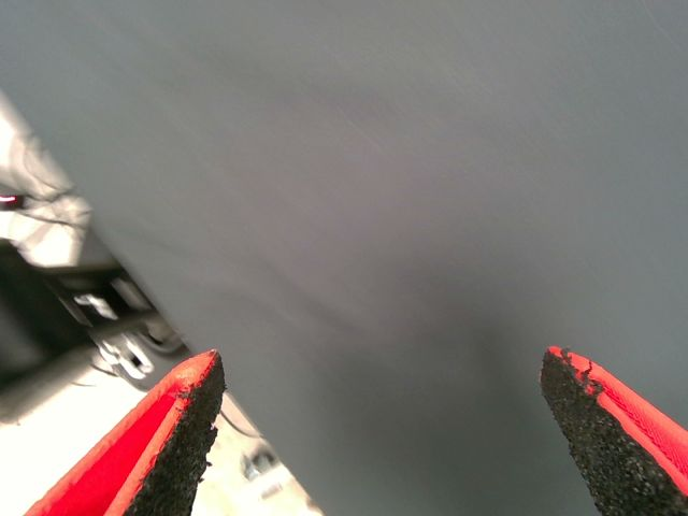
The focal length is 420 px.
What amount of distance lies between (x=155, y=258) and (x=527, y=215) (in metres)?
0.174

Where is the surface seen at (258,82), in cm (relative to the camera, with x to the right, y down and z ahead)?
(-3.9, -7.9, 17.8)

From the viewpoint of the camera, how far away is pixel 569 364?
84 mm

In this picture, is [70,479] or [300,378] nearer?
[70,479]

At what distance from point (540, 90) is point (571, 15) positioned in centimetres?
2.7

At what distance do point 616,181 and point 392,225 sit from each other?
0.287 ft

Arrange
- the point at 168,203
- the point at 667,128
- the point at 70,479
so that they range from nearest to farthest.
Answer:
the point at 70,479 → the point at 667,128 → the point at 168,203

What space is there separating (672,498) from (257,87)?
0.605 ft

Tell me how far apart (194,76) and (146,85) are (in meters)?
0.025

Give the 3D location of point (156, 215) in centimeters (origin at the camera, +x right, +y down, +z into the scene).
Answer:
(-9.4, -2.5, 20.2)

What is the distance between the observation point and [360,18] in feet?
0.539

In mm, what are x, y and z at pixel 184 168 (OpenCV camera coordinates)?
(-77, -46, 194)

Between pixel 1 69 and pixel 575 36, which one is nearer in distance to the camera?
pixel 575 36

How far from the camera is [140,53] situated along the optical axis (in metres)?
0.187

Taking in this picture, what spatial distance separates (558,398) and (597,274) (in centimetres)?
9.7

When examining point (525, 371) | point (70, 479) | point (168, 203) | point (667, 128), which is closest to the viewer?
point (70, 479)

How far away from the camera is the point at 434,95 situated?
0.539 ft

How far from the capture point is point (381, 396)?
19.6 centimetres

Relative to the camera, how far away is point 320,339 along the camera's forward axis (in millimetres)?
197

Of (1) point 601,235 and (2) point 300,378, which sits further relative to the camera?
(2) point 300,378

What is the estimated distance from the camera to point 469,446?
0.191m

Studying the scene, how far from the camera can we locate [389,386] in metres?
0.194

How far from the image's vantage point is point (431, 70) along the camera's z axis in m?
0.163
